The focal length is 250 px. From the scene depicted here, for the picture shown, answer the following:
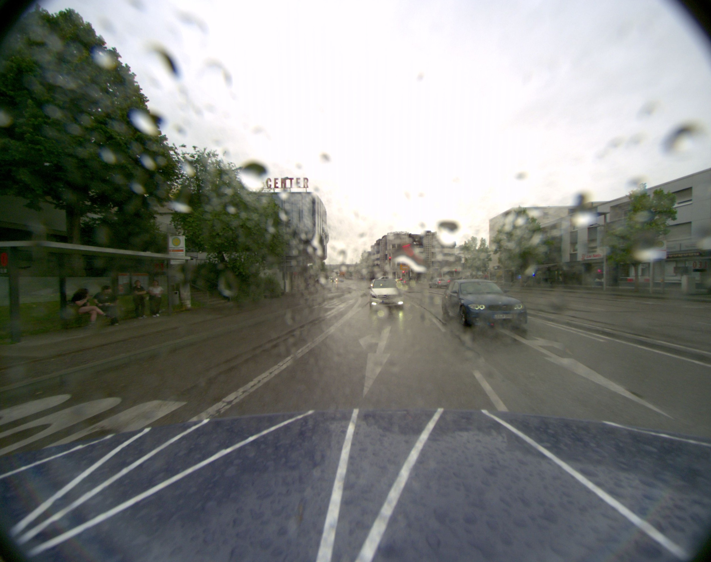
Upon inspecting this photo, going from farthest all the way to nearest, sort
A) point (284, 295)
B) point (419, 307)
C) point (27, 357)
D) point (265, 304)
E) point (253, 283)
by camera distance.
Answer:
point (284, 295), point (253, 283), point (265, 304), point (419, 307), point (27, 357)

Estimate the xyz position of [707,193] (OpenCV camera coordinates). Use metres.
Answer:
(26.38, -6.74, 18.76)

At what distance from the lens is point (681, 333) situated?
267 inches

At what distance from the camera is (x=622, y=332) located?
7.00 meters

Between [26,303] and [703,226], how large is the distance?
37872 millimetres

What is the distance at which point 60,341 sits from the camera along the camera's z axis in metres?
6.82

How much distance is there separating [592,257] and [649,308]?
73.2ft

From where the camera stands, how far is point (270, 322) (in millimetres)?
10377

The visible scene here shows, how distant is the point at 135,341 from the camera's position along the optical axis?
695cm

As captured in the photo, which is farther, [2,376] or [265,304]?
[265,304]

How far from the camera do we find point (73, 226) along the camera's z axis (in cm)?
1391

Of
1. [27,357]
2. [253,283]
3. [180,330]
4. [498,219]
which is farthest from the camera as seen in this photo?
[498,219]

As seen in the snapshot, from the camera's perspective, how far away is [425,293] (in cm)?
2454

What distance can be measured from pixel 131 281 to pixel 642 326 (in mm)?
17854

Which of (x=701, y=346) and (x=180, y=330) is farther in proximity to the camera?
(x=180, y=330)

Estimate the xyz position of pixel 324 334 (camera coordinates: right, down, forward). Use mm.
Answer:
(-993, 1561, 7691)

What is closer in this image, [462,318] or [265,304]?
[462,318]

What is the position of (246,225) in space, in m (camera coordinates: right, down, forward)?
(-6.12, -3.24, 13.88)

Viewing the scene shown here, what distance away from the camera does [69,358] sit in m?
5.48

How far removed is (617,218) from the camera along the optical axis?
86.9 ft

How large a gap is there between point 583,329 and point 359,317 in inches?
293

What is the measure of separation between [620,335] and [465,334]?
3992 millimetres

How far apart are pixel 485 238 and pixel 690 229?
2891 cm
